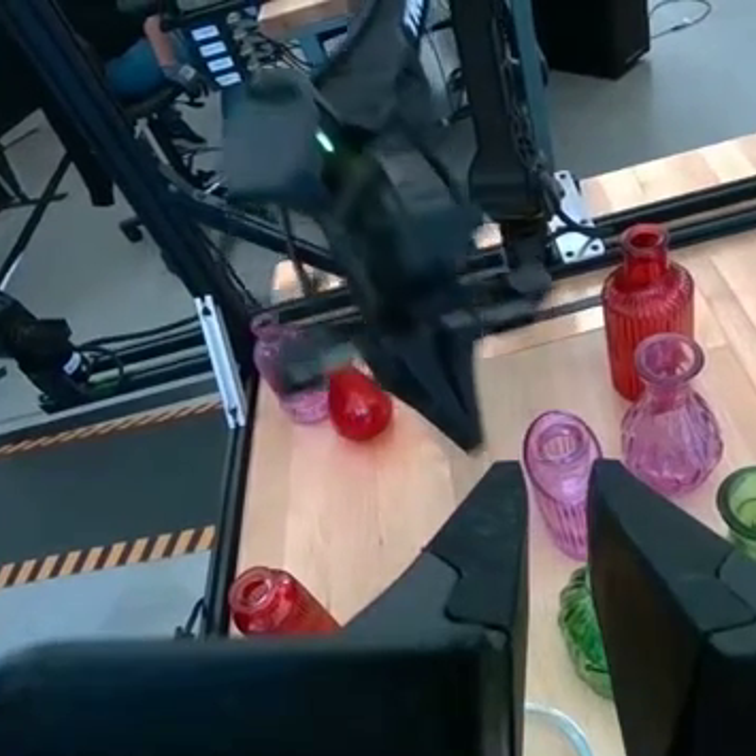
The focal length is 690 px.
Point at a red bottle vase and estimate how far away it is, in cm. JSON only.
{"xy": [273, 605], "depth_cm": 48.0}
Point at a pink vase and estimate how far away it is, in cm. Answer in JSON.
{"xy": [669, 429], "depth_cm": 40.1}
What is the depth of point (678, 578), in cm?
6.8
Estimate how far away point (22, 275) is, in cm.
278.2
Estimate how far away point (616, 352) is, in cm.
48.0
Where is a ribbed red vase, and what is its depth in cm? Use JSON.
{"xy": [646, 290], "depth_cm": 43.3}
